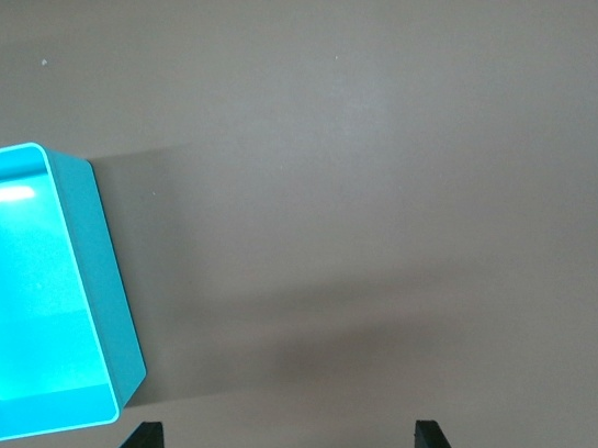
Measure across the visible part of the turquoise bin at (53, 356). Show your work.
Real size ≈ 32.5 cm
Edges: (54, 152), (54, 430)
Size in the image = 430 - 152 = 278 px
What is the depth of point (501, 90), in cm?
50.8
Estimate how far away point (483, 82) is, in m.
0.507
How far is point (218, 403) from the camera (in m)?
0.595
